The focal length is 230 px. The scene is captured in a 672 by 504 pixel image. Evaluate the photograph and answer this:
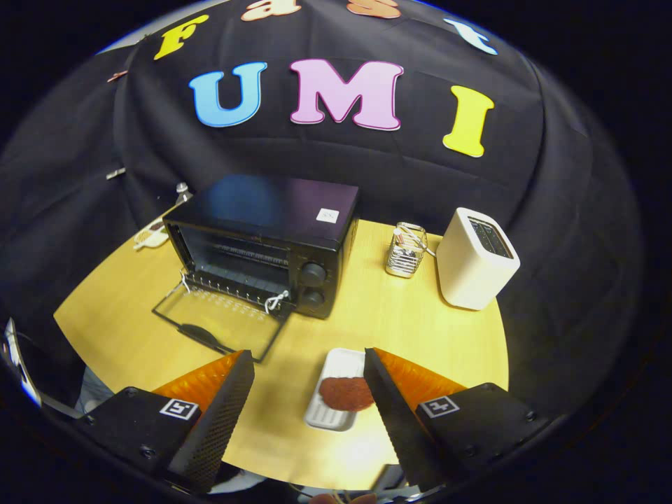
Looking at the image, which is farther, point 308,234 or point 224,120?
point 224,120

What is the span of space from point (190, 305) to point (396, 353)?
1.359 ft

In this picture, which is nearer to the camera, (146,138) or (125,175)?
(146,138)

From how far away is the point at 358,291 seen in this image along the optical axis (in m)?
0.459

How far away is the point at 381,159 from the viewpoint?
2.220 feet

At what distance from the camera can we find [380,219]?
829 mm

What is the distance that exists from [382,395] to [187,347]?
0.383 metres

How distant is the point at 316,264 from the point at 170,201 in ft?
3.388

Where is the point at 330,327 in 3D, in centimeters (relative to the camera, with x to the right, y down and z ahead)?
(-0.7, 15.1, 38.3)

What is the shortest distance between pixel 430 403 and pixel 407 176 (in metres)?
0.750

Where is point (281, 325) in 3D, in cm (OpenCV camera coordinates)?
(-9.3, 14.7, 37.0)

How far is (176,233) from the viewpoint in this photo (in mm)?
366

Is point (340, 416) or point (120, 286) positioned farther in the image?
point (120, 286)

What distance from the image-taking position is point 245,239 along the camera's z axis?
302 mm

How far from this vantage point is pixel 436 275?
0.503 metres

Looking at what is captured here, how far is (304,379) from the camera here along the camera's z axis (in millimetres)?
300

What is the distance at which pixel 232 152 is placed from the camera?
0.734m
